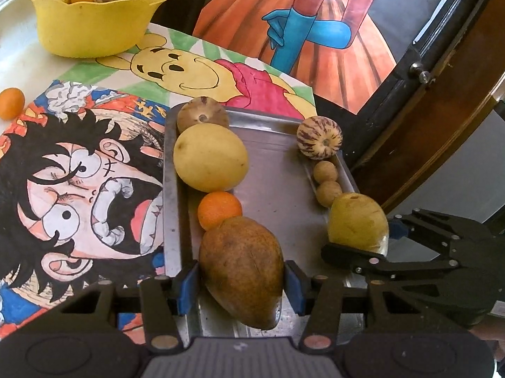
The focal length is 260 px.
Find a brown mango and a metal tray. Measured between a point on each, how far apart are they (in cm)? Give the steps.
Brown mango: pixel (242, 272), depth ~ 13.0 cm
Metal tray: pixel (267, 185), depth ~ 24.9 cm
Offset in the image plane ~ 5.8 cm
Depth offset = 24.9 - 13.0 = 11.9 cm
Straight-line distance = sqrt(offset in the image plane**2 + depth offset**2) = sqrt(5.8**2 + 11.9**2) = 13.2 cm
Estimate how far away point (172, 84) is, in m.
0.307
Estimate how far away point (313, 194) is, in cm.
26.5
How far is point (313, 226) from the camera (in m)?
0.239
